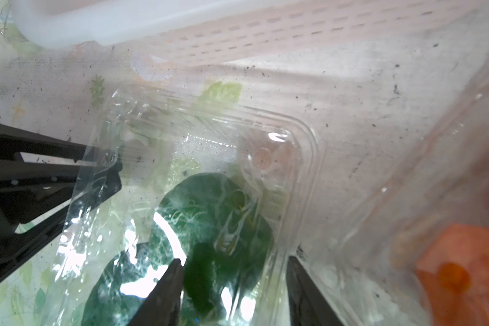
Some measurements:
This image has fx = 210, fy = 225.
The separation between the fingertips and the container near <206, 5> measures 10.0 centimeters.
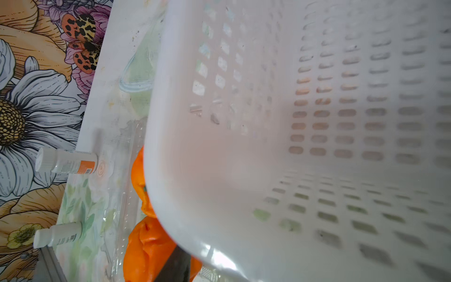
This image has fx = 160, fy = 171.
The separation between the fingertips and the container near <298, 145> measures 9.0 centimeters.
